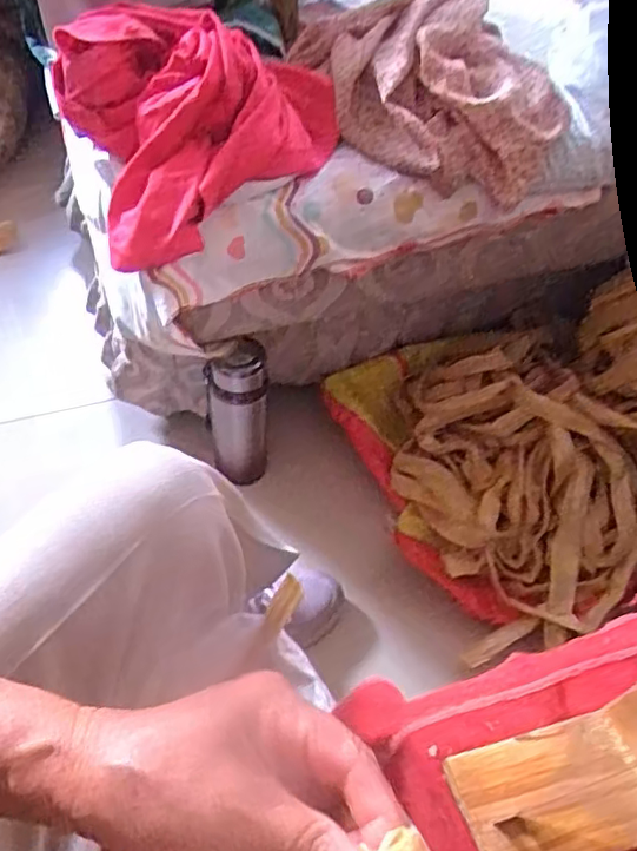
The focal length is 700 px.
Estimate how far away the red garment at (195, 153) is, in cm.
65.5
